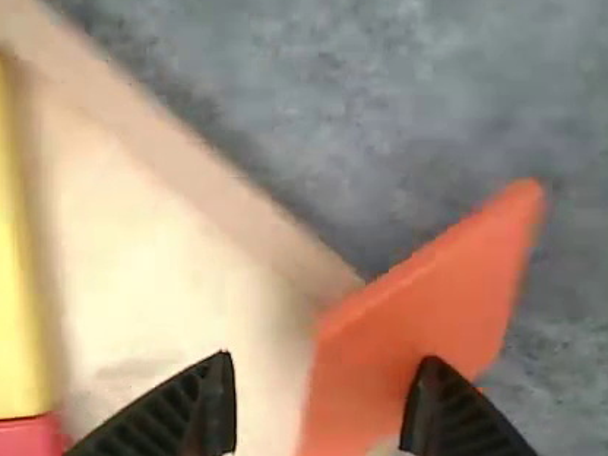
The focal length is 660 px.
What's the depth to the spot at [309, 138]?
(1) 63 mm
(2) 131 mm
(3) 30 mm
2

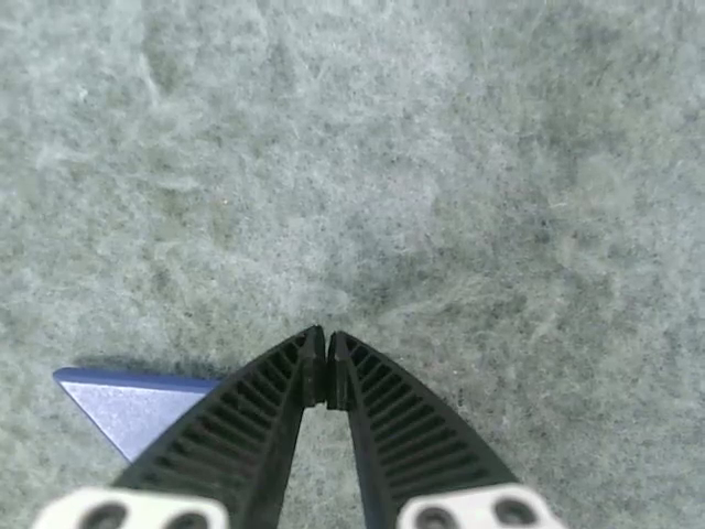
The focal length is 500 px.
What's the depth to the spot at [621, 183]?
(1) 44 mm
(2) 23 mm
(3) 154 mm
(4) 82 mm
3

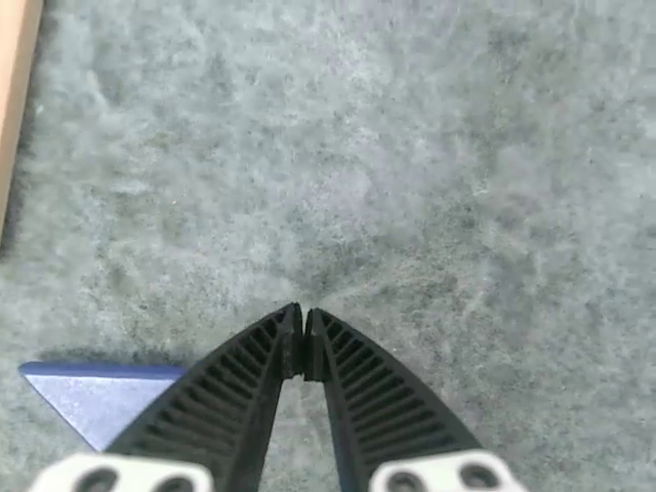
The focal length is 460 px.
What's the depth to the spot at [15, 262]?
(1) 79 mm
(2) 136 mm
2

